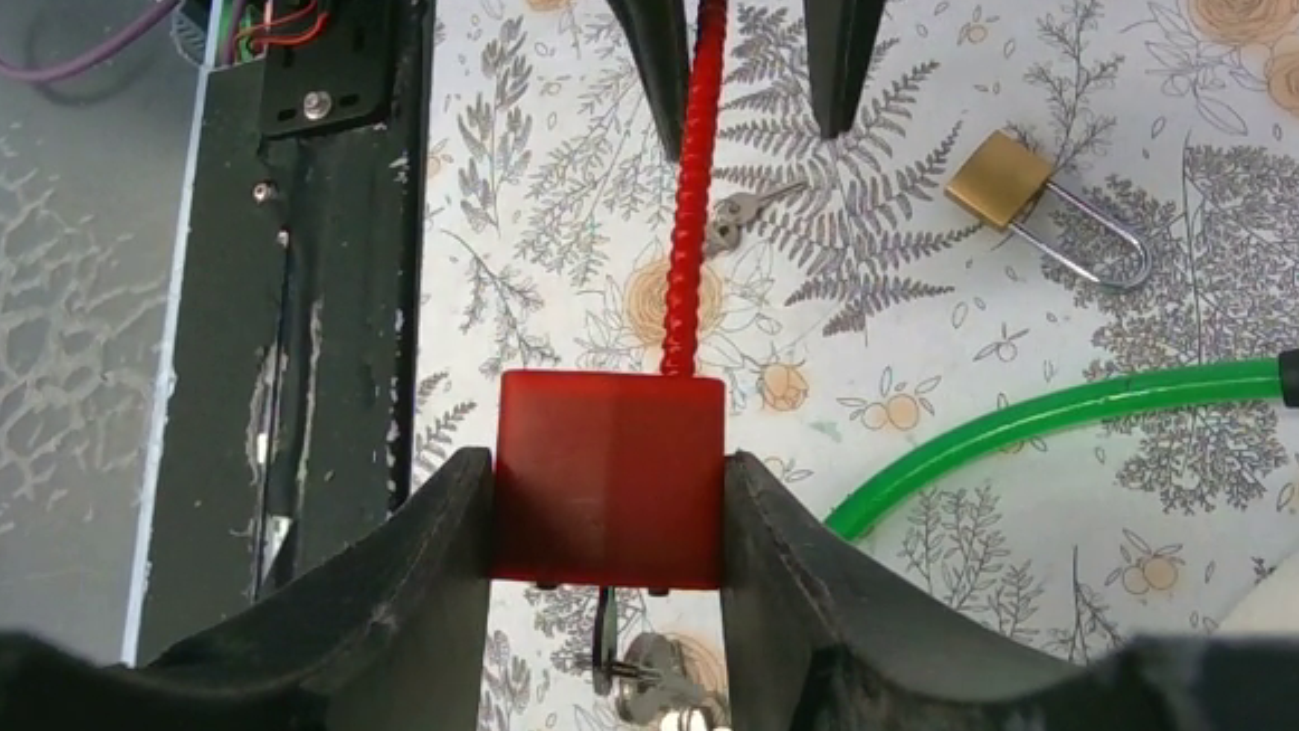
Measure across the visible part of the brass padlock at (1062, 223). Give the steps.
Actual size: about 7.2 cm
Edges: (969, 162), (1144, 278)
Size in the image = sqrt((1144 - 969)^2 + (278 - 162)^2) = 210 px
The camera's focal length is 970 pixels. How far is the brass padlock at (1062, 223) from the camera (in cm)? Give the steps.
Distance from the camera = focal length * actual size / size in the image = 970 * 7.2 / 210 = 33.3 cm
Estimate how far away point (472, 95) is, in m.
0.450
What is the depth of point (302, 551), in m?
0.403
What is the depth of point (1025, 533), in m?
0.321
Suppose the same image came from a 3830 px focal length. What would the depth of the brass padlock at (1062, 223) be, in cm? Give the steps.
Distance from the camera = focal length * actual size / size in the image = 3830 * 7.2 / 210 = 131.3 cm
